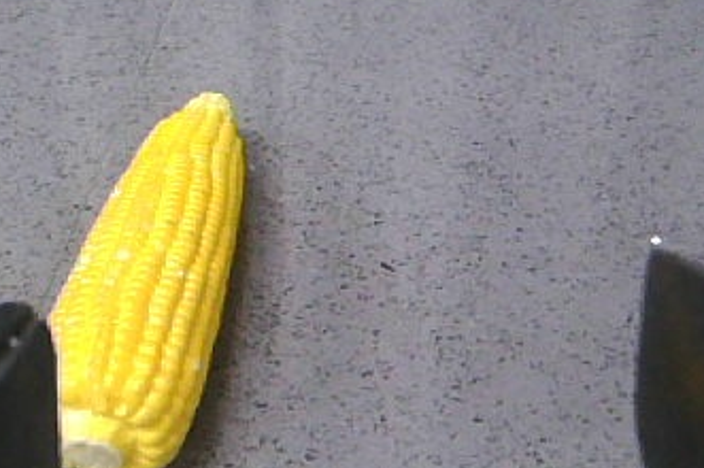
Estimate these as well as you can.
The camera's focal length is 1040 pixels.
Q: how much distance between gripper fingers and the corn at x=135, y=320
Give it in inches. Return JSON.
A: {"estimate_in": 8.2}
